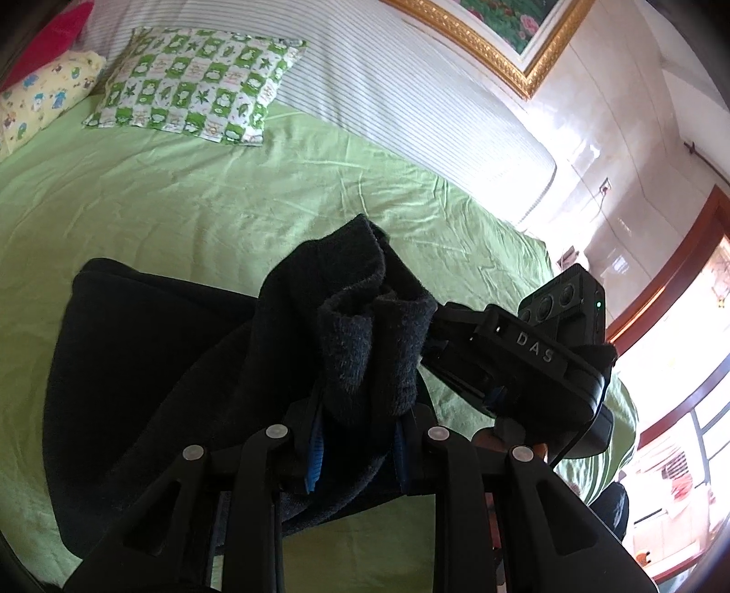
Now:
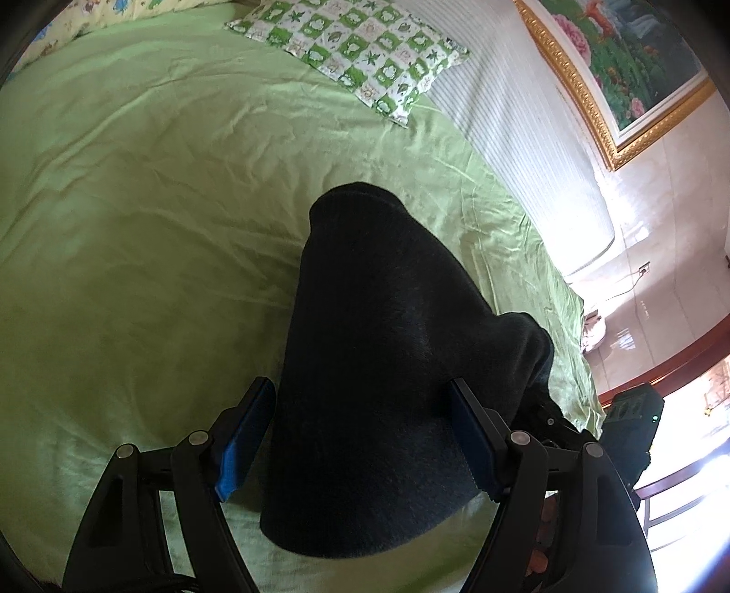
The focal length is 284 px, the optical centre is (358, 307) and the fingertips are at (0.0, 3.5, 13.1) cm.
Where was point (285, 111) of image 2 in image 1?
[117, 193]
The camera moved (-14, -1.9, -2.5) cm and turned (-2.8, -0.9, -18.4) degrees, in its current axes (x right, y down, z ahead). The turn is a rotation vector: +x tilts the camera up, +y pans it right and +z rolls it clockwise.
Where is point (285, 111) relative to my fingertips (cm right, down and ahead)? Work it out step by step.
In image 1: (117, 193)
Lens distortion: too large to triangulate
Depth ≈ 23.2 cm
Right of the camera ≈ -7.5 cm
Down from the camera ≈ -20.0 cm
From the fingertips = (right, down, depth) - fingertips = (-7.5, -20.0, 23.2) - (0.0, 3.5, 13.1) = (-7.5, -23.5, 10.1) cm
Would closing now pinch that exact spot? no
